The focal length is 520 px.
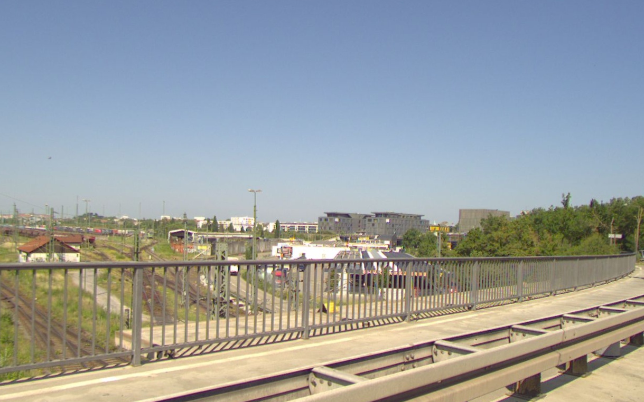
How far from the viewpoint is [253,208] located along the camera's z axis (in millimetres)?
38995

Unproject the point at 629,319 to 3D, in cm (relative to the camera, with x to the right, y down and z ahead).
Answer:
(352, 133, 635)

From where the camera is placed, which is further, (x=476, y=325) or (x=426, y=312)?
(x=426, y=312)

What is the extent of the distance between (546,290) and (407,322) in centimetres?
644

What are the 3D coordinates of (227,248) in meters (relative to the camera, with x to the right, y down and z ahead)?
(-4.15, 2.00, 22.63)

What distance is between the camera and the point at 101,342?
41.8 m

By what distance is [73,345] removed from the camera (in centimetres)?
4055

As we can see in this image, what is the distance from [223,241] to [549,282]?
45.1 ft

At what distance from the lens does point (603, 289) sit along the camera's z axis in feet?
51.9

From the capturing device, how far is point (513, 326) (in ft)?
27.6

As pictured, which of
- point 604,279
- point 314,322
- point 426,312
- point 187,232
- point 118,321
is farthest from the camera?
point 187,232

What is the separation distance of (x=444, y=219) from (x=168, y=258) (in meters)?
30.9

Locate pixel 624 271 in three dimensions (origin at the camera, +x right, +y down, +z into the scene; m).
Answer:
(12.15, 2.80, 22.35)

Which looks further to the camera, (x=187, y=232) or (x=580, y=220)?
(x=580, y=220)

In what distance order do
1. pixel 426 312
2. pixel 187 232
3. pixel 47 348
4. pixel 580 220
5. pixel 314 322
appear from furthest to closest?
pixel 580 220, pixel 187 232, pixel 47 348, pixel 426 312, pixel 314 322

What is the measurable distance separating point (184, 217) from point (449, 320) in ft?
189

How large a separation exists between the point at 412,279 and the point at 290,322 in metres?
2.10

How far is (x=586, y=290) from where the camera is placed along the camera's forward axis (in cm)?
1528

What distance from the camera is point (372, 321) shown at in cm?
793

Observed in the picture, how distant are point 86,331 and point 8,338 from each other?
8.43 meters

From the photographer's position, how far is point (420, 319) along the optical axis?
8.56 meters

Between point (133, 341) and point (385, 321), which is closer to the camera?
point (385, 321)

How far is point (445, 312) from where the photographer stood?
954 centimetres
